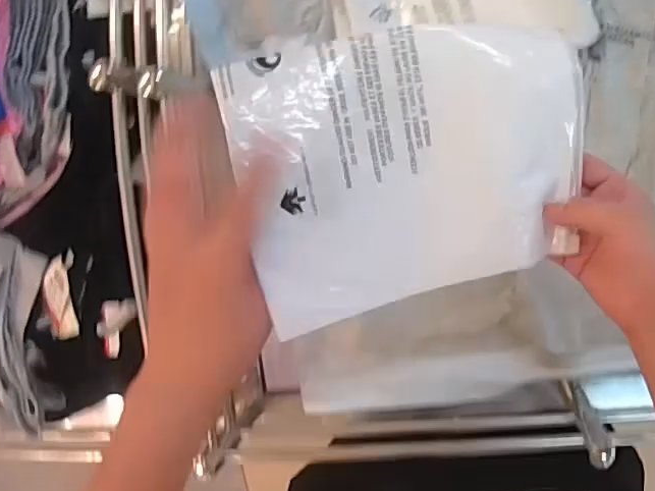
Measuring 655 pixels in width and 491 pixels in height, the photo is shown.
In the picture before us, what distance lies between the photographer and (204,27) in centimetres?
60.5

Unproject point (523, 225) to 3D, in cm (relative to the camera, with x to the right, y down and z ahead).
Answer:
(12.9, -1.6, 40.4)

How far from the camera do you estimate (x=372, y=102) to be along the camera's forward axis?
379 millimetres

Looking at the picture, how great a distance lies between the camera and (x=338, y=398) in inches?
26.28

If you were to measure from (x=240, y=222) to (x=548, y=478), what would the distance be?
0.410 metres

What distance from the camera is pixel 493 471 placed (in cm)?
58.0

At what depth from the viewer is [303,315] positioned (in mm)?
373

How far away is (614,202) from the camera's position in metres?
0.400

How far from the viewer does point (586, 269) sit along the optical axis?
0.424 meters

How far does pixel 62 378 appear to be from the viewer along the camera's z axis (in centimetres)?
63.7

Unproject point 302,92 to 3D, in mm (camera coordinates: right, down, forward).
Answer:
(-17, -92, 367)

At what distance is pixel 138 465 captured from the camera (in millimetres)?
352

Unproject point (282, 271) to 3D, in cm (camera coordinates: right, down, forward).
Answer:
(-2.7, 1.5, 36.7)
